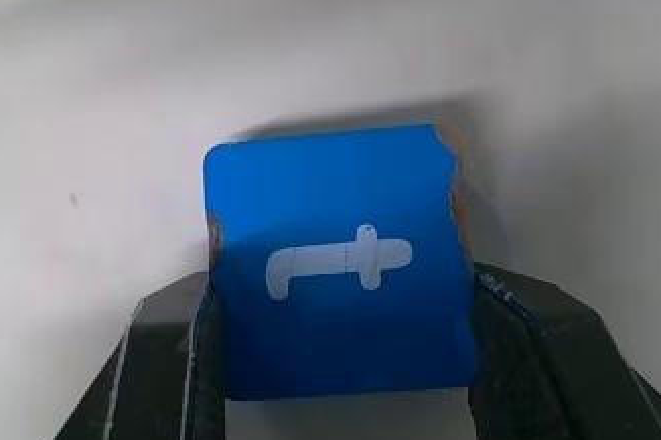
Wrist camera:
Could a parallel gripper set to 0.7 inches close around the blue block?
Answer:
no
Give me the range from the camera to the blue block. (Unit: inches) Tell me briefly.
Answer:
The blue block has a depth from the camera of 3.6 inches.
